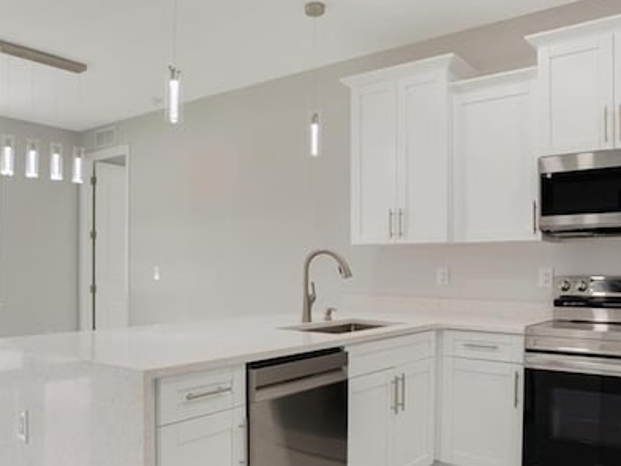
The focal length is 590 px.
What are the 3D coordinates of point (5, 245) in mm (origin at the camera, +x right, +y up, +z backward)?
(-3166, -135, -6081)

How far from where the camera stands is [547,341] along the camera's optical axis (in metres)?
2.90

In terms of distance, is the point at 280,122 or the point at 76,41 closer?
the point at 76,41

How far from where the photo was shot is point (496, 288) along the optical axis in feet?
12.1

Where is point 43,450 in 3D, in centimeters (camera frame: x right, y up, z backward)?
(-94, -76, -201)

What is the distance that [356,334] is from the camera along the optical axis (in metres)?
2.63

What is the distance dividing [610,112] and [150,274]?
437 centimetres

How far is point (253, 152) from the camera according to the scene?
505cm

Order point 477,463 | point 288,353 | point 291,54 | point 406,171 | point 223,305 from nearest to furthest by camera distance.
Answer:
1. point 288,353
2. point 477,463
3. point 406,171
4. point 291,54
5. point 223,305

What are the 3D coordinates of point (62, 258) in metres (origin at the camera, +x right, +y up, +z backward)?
(-2.78, -0.29, -6.57)

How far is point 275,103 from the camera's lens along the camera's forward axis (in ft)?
16.1

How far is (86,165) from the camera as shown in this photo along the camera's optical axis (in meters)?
6.57

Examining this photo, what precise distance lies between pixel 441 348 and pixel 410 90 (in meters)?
1.58

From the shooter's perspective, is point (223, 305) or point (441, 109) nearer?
point (441, 109)

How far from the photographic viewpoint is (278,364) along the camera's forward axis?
2.19 m

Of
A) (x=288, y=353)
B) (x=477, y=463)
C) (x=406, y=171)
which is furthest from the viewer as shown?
(x=406, y=171)

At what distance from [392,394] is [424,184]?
1.35 m

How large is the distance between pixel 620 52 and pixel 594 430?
1.83 m

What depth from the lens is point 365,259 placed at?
4.33m

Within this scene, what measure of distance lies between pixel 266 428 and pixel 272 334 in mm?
548

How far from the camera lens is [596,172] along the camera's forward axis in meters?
3.01

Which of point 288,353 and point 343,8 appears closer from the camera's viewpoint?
point 288,353

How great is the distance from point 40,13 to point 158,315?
304 centimetres
